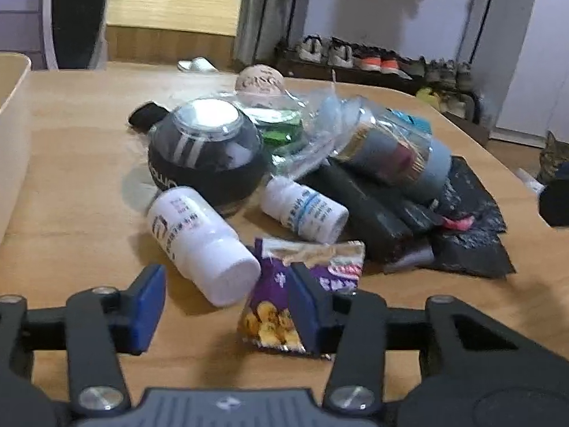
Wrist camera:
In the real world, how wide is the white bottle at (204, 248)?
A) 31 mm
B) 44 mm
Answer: A) 31 mm
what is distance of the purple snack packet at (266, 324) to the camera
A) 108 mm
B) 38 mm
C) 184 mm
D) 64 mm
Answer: C) 184 mm
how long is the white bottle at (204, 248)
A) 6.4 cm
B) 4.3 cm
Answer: A) 6.4 cm
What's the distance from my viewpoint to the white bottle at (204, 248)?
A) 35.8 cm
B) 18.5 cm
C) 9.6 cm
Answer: B) 18.5 cm
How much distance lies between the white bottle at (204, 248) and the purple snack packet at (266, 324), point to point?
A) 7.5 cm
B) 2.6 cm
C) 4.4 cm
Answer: C) 4.4 cm
